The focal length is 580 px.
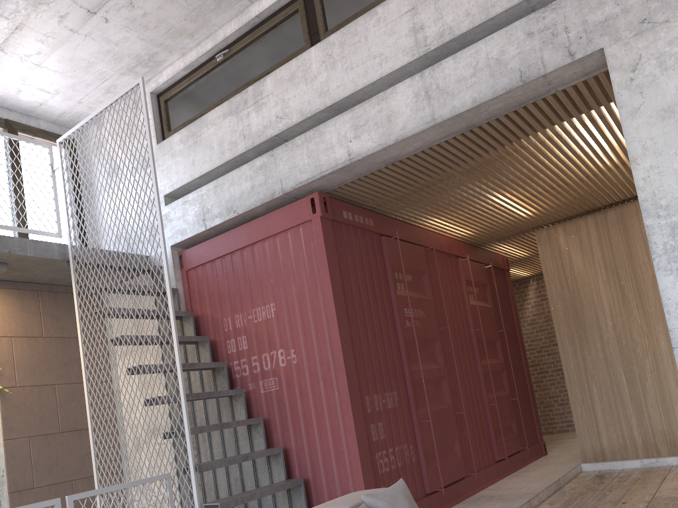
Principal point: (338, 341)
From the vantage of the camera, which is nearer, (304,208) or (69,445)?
(304,208)

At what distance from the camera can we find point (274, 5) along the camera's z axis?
5.31 m

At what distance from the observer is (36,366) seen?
233 inches

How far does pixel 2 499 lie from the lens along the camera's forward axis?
18.1ft

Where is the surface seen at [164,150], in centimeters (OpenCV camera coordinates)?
(-186, -203, 618)

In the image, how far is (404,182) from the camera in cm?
544

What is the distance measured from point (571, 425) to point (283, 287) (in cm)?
807

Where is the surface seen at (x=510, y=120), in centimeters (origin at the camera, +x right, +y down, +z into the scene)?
(134, -173, 454)

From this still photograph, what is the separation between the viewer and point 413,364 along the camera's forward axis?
5950 millimetres

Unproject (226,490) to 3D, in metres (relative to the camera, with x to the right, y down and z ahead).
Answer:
(-1.09, 1.45, 5.64)

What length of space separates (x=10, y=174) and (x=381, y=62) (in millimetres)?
4277

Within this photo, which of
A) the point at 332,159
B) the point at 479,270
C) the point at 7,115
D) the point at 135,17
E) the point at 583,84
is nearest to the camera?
the point at 583,84

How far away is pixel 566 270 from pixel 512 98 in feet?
12.8

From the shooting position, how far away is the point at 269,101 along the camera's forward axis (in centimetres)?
530

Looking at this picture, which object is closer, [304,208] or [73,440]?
[304,208]

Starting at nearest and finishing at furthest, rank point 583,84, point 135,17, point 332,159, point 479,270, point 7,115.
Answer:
point 583,84 → point 332,159 → point 135,17 → point 7,115 → point 479,270

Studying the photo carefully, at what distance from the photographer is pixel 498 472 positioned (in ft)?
23.5

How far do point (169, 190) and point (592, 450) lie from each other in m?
5.94

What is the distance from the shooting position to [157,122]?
249 inches

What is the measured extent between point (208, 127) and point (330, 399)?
2.99 metres

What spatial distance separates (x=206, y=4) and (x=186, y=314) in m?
2.89

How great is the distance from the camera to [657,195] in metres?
3.48

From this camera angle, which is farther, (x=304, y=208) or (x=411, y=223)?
(x=411, y=223)
